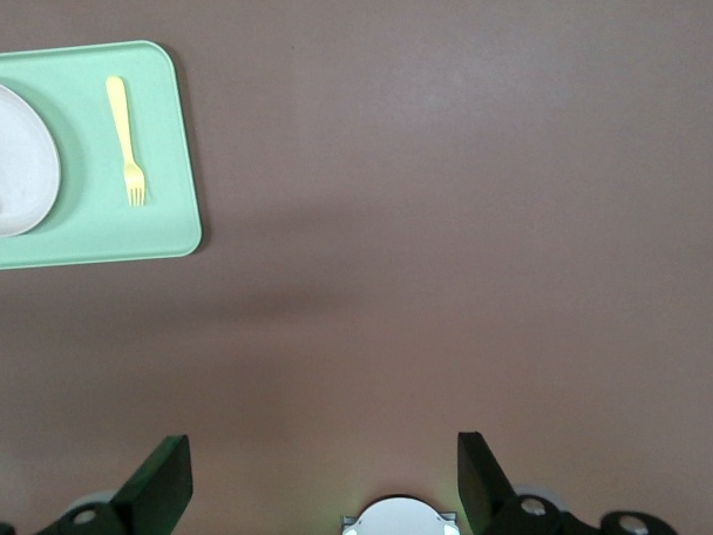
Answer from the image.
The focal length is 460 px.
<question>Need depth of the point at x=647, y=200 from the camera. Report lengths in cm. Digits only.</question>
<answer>58</answer>
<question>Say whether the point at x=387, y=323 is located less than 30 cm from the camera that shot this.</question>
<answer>No.</answer>
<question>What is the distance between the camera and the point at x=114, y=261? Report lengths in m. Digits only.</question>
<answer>0.63</answer>
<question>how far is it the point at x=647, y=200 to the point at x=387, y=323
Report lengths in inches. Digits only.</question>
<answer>15</answer>
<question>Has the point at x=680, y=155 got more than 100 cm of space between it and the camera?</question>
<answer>No.</answer>
